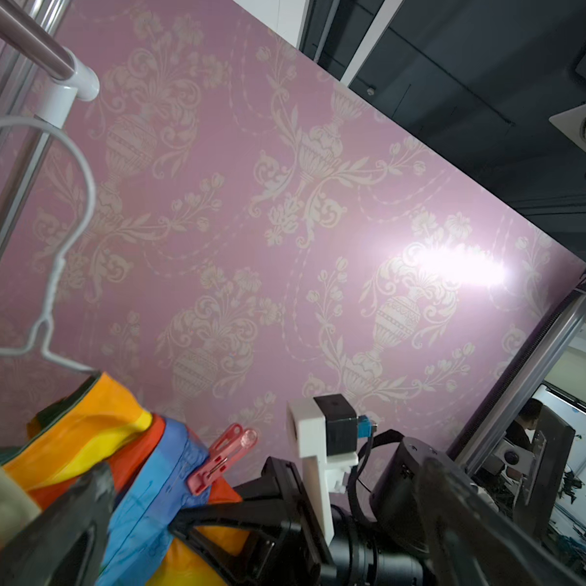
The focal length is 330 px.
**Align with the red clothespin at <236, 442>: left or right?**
Left.

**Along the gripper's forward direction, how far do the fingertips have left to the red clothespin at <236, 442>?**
10.9 cm.

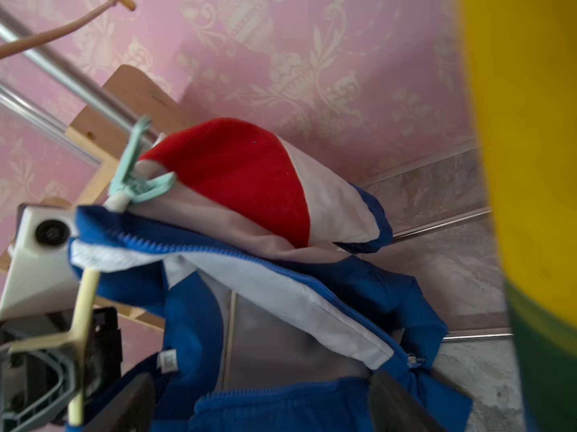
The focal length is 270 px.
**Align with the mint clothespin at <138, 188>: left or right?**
Left.

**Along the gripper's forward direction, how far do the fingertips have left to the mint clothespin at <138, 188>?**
10.0 cm.

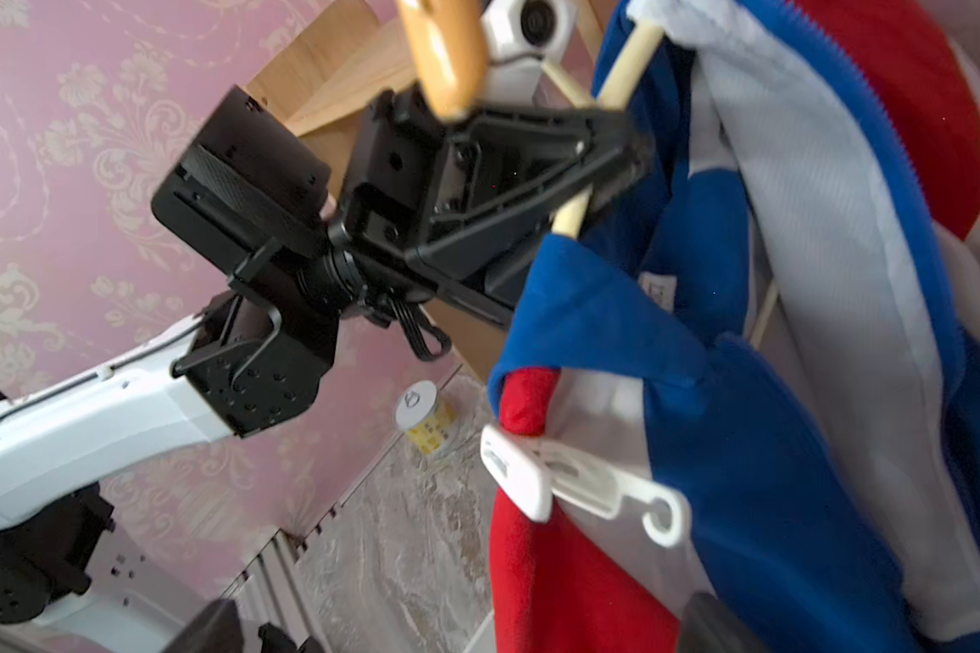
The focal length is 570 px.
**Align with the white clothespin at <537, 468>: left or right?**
Right.

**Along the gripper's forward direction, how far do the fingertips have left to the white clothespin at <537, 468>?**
6.1 cm.

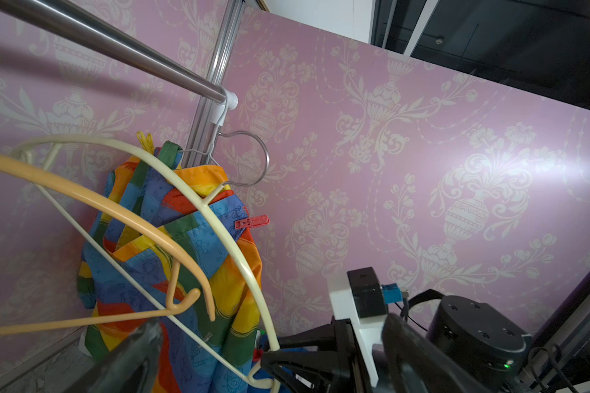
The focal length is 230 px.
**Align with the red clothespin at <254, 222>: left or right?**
Left.

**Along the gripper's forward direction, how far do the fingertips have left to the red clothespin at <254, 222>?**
24.5 cm.

